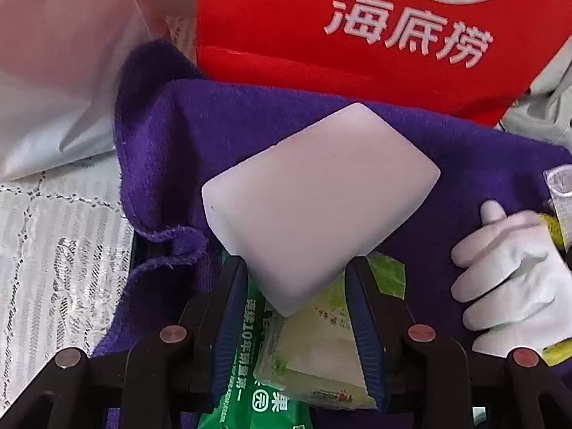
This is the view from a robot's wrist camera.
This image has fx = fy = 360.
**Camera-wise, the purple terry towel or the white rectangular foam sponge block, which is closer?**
The white rectangular foam sponge block.

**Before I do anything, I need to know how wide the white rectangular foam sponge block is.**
2.0 inches.

